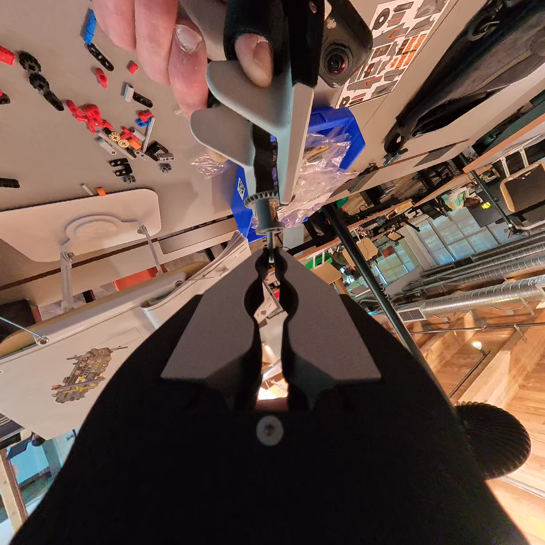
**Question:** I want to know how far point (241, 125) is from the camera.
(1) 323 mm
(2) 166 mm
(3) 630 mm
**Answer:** 2

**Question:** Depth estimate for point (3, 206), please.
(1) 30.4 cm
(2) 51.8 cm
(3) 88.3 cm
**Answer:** 1

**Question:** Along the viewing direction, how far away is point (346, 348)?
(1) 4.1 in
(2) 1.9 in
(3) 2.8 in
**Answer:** 3

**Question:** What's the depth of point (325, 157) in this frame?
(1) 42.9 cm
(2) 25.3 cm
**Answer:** 1

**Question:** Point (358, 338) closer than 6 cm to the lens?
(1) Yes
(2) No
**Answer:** 2

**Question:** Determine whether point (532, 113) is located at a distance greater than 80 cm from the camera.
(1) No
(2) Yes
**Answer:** 2

